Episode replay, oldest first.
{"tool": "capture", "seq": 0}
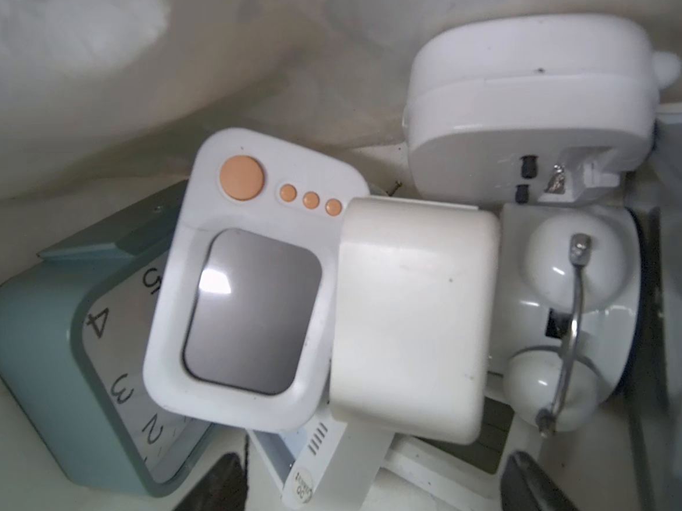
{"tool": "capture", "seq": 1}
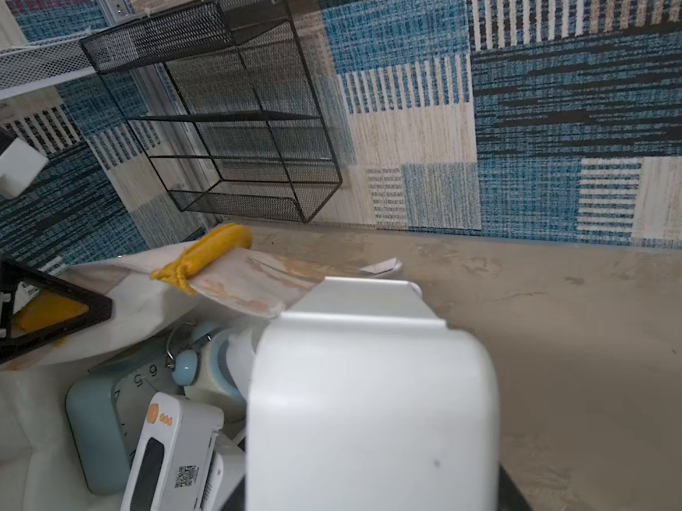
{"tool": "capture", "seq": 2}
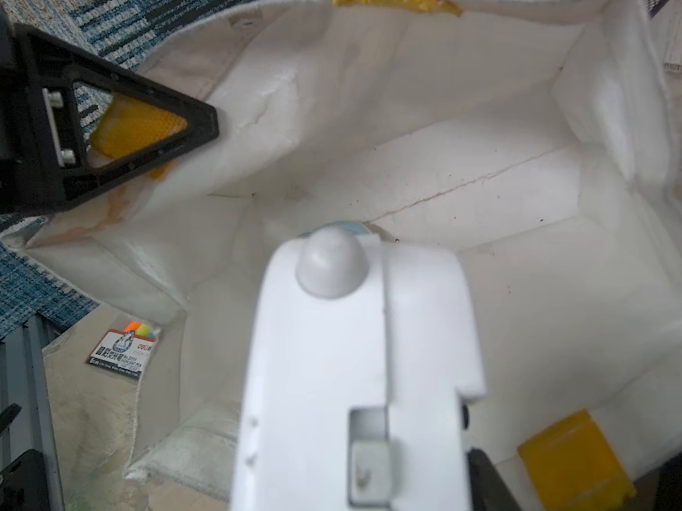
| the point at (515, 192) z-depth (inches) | 13.4 |
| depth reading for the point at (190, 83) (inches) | 8.1 |
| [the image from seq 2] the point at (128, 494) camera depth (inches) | 13.3 |
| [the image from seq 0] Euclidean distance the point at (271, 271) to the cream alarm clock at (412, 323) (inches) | 2.3 |
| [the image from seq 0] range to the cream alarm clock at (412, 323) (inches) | 4.3 |
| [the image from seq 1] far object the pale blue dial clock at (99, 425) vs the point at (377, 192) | point at (377, 192) |
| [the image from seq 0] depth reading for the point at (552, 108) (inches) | 4.2 |
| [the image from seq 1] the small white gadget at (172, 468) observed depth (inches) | 12.2 |
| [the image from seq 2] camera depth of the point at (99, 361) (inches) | 17.0 |
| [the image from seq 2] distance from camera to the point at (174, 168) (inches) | 8.4 |
